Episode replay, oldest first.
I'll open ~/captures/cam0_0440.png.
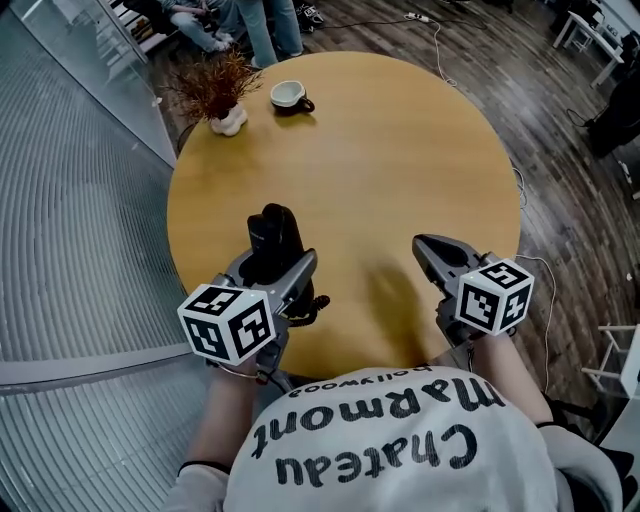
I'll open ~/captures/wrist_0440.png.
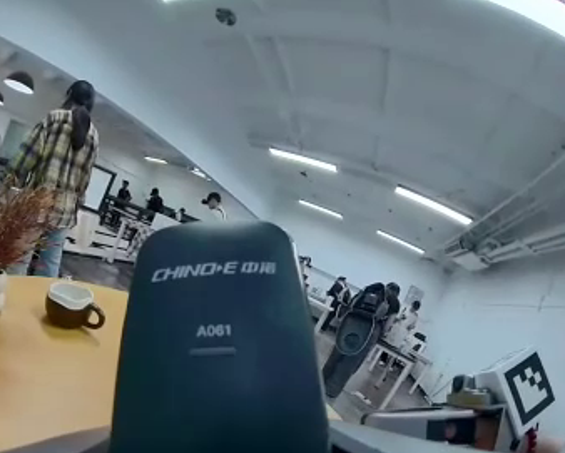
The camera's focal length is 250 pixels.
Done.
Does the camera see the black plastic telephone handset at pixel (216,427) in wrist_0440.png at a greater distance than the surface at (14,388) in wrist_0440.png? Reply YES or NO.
NO

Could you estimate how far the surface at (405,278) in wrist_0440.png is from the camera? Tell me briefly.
About 19.8ft from the camera.

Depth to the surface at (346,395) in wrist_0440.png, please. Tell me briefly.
Close to 8.9ft.

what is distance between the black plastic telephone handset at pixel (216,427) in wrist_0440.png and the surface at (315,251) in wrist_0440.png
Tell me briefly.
Straight line: 20.2ft.

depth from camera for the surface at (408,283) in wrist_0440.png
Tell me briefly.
Roughly 19.7ft from the viewpoint.

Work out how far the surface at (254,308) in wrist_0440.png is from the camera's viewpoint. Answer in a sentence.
It's about 0.3ft away.

